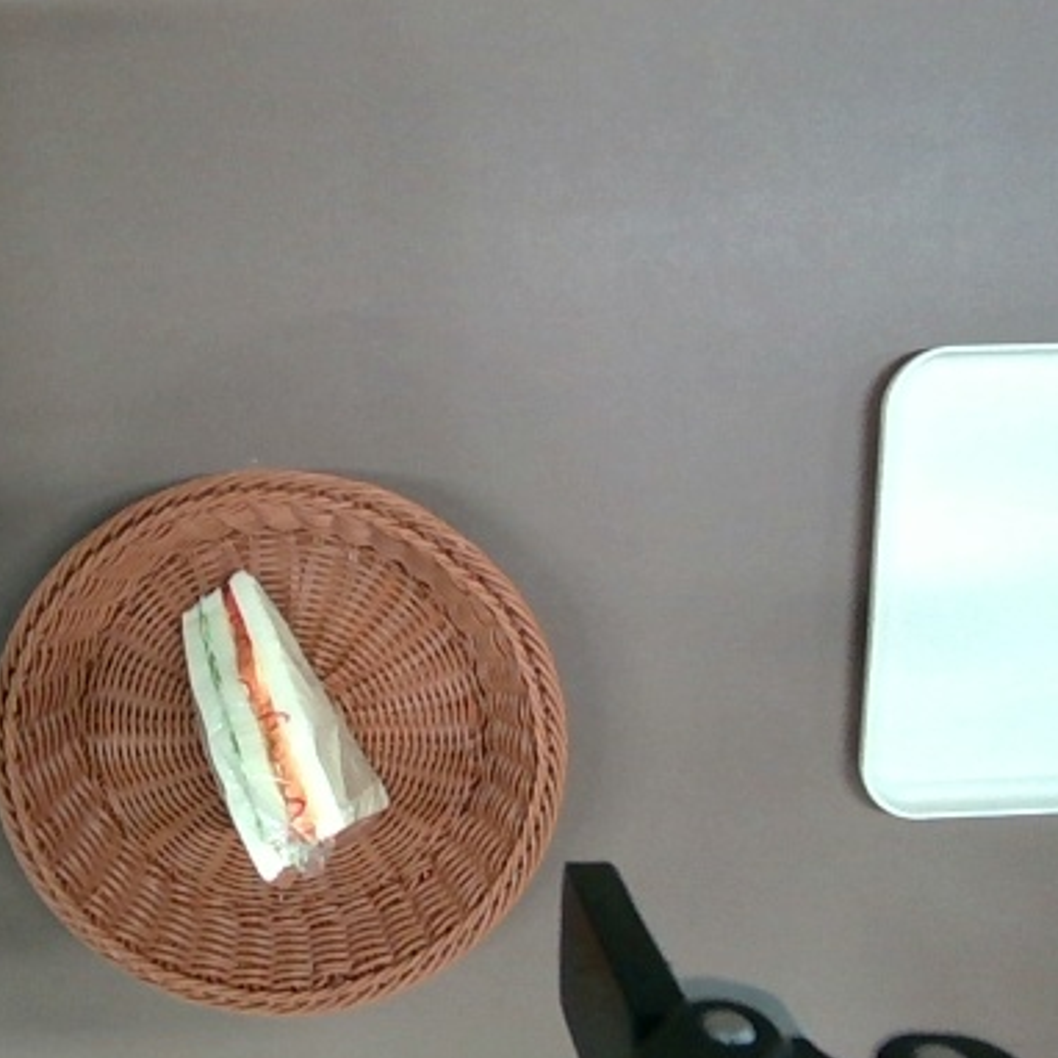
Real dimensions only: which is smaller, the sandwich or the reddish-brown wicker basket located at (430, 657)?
sandwich
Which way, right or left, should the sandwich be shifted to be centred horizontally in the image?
right
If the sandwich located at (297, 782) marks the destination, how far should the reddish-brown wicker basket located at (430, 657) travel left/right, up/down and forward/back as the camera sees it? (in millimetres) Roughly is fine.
left by 64 / down by 45 / back by 93
